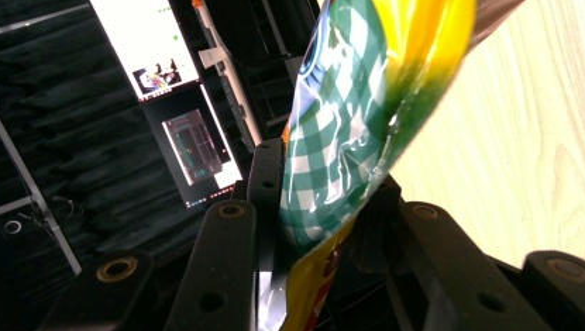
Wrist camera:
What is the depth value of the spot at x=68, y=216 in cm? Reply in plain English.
Maybe 180 centimetres.
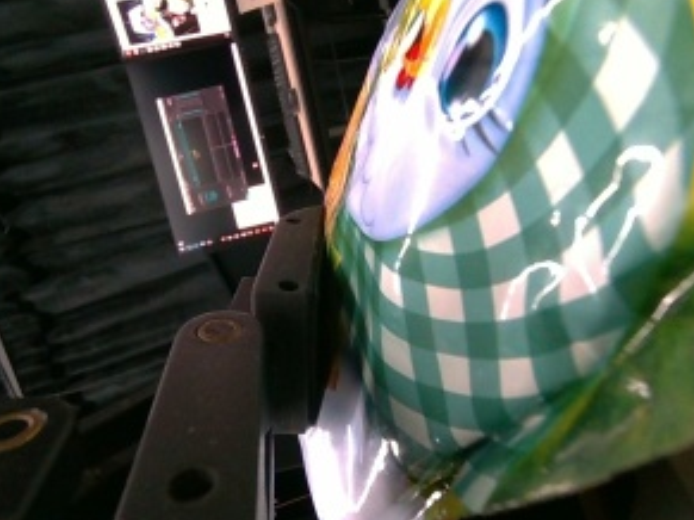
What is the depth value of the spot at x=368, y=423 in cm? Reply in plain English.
Maybe 8 centimetres.
